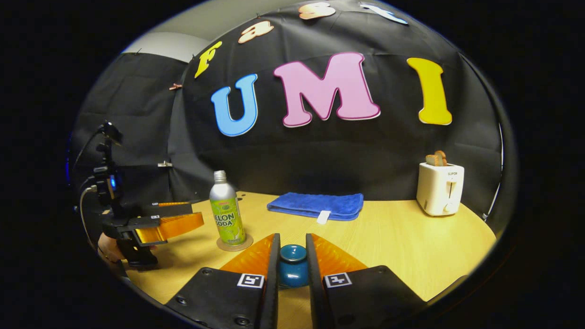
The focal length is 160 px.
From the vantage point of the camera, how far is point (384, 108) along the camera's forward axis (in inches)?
16.15

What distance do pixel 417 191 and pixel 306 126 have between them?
52.1 centimetres

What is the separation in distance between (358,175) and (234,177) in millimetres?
674

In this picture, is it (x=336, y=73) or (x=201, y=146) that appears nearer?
(x=336, y=73)

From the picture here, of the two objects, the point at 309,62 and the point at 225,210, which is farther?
the point at 309,62

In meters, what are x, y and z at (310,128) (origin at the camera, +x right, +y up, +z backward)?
(0.068, 0.159, -0.566)

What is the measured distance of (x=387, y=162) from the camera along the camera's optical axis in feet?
1.527

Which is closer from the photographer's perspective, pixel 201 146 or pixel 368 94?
pixel 368 94

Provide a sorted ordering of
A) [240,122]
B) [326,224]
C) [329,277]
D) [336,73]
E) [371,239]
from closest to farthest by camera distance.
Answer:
[329,277], [371,239], [326,224], [336,73], [240,122]

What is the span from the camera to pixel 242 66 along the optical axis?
64.1 centimetres

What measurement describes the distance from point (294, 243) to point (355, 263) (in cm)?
28.5

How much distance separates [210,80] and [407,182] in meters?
1.296

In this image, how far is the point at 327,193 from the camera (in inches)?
23.95

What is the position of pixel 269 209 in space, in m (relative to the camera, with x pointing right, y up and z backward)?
(-0.094, -0.205, -0.575)

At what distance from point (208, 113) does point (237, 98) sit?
11.20 inches

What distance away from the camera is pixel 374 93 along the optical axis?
410 millimetres

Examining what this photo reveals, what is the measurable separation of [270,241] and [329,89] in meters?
0.556

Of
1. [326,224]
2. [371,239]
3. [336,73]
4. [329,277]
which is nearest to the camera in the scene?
[329,277]

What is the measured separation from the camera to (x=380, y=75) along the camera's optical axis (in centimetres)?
37.4

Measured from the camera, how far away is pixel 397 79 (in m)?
0.346

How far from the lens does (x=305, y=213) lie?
0.505m

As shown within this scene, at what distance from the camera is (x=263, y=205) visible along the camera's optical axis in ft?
2.060

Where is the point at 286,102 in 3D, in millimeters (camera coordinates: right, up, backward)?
(-26, 295, -581)
